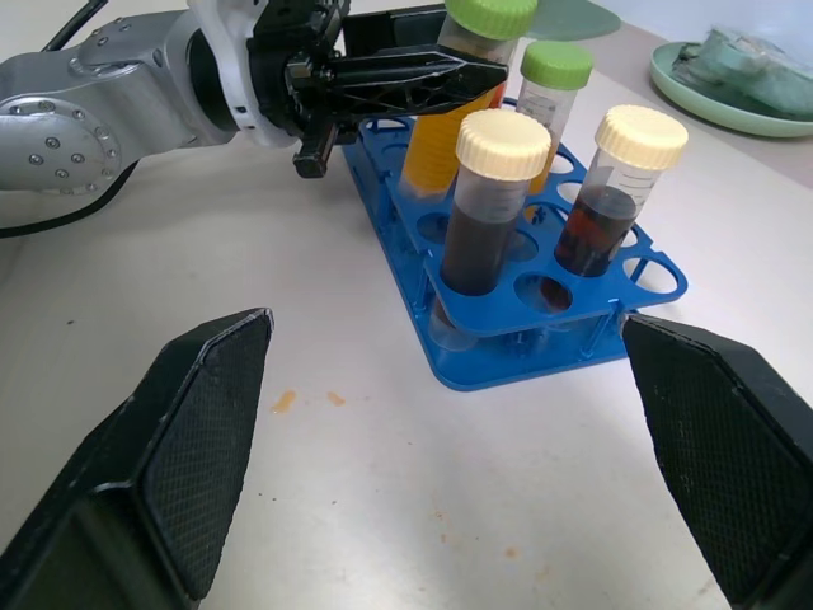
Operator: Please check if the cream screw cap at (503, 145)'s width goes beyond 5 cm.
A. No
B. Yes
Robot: A. No
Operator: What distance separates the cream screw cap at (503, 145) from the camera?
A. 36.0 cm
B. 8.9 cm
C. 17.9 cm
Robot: C. 17.9 cm
